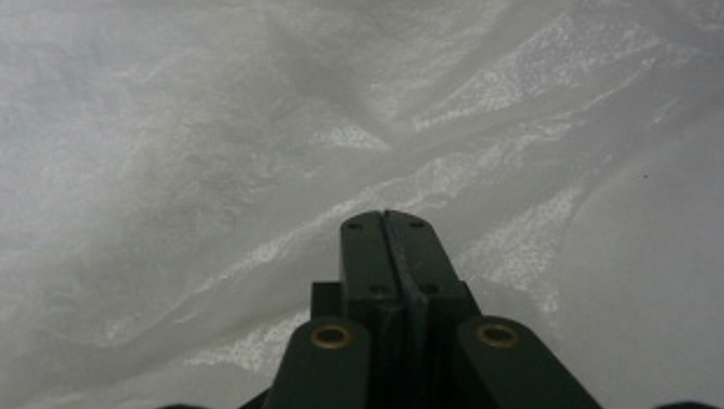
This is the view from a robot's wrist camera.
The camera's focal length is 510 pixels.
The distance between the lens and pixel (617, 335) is 10.8 cm.
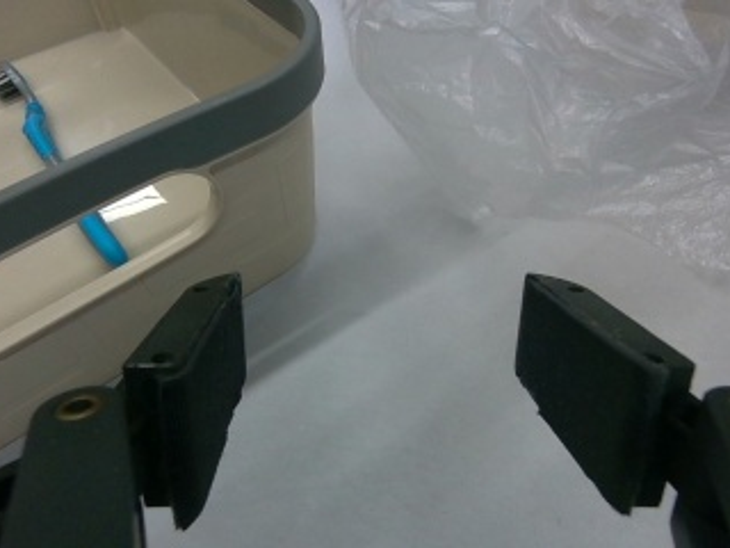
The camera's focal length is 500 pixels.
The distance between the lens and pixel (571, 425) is 8.7 cm.
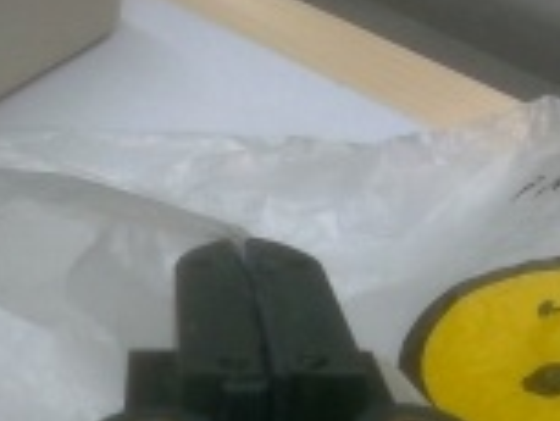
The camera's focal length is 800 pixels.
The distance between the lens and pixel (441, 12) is 203.1 cm.
